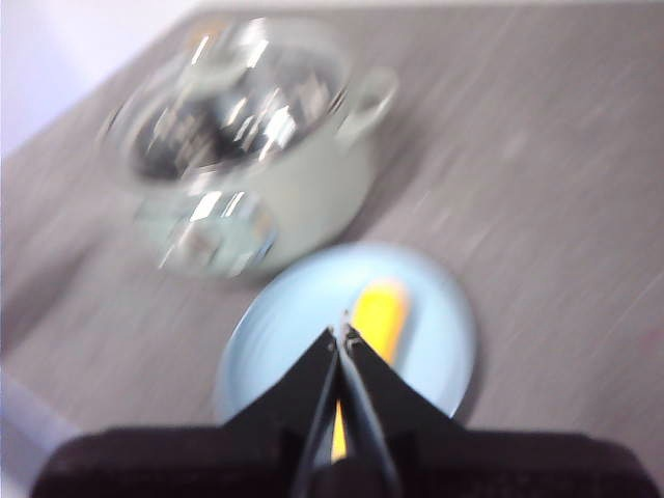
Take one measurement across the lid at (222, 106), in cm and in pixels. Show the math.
Actual span ≈ 23.5 cm
Opposite edges: (124, 167), (335, 37)
Span in the image = sqrt((335 - 124)^2 + (167 - 37)^2) = 248 px
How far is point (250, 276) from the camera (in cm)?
45.3
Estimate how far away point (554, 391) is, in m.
0.338
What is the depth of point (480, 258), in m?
0.430
